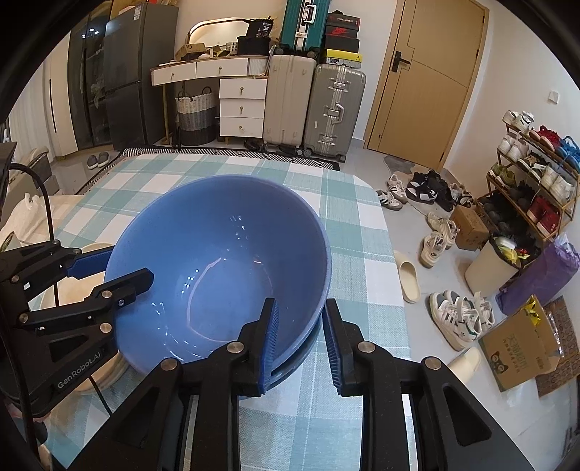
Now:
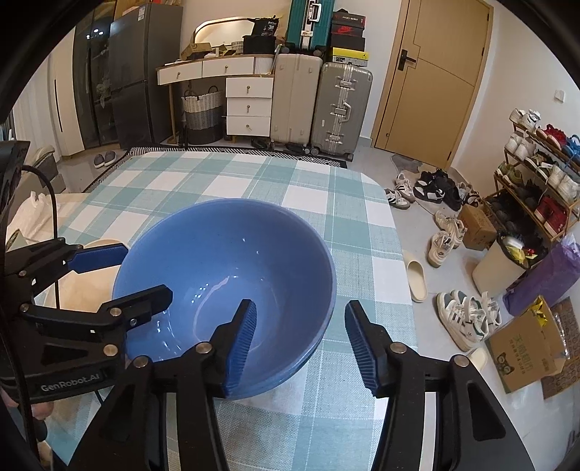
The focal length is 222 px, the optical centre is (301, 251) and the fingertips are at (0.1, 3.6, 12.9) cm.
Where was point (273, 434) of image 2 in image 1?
[269, 435]
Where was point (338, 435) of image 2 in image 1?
[333, 435]
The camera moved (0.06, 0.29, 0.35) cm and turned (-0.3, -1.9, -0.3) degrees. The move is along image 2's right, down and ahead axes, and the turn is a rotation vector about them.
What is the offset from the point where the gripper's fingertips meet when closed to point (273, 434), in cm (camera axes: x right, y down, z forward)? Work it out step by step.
Same point in image 1: (269, 435)
Lens distortion: too large to triangulate
Estimated depth ≈ 14.6 cm
Right of the camera ≈ -2.5 cm
Down from the camera ≈ 16.2 cm
Offset = (right, down, depth) − fingertips = (-2.5, 16.2, 14.6) − (0.1, 3.6, 12.9) = (-2.6, 12.6, 1.7) cm
Between the fingers? no
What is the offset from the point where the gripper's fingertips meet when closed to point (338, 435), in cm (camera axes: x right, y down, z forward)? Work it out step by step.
Same point in image 1: (333, 435)
Lens distortion: too large to triangulate
Estimated depth ≈ 15.1 cm
Right of the camera ≈ 3.5 cm
Down from the camera ≈ 17.1 cm
Offset = (right, down, depth) − fingertips = (3.5, 17.1, 15.1) − (0.1, 3.6, 12.9) = (3.4, 13.5, 2.2) cm
Between the fingers? no
